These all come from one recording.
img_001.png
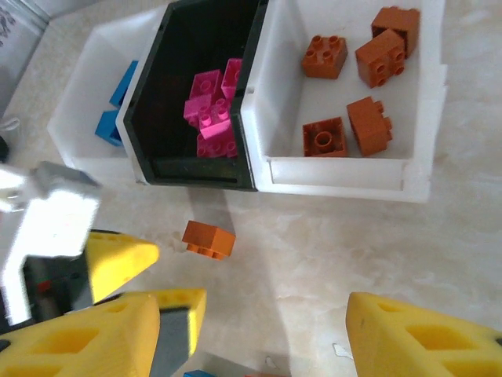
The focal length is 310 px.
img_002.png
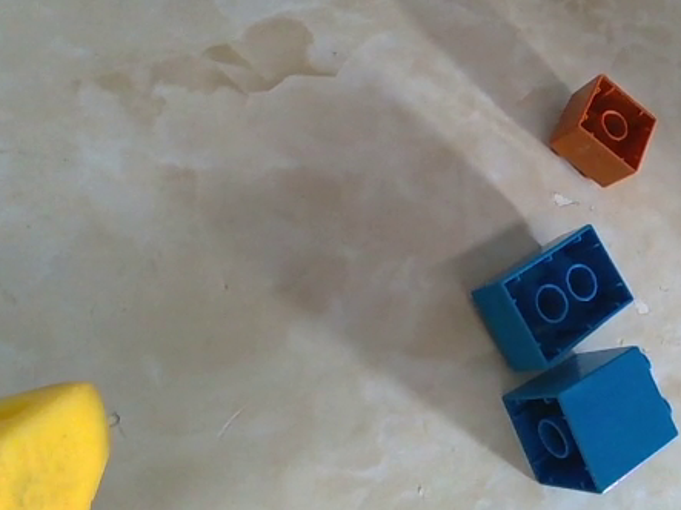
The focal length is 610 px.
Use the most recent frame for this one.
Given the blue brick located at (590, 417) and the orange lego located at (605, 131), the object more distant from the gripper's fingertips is the orange lego.
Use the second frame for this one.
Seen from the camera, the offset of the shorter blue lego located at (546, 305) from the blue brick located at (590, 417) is 0.8 cm to the left, 3.0 cm up and 2.4 cm forward.
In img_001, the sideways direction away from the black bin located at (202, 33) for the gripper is right.
